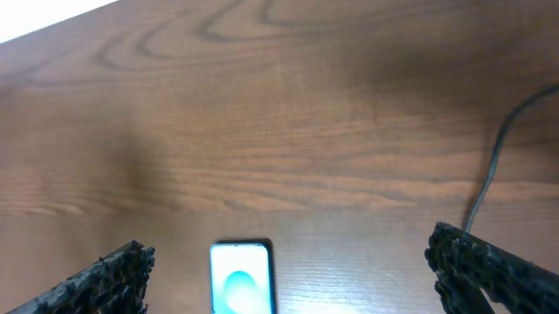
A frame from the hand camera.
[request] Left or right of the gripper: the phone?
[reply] Left.
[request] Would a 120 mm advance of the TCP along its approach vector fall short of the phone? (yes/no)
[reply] Yes.
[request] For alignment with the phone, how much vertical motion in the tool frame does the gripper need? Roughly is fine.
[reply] 170 mm down.
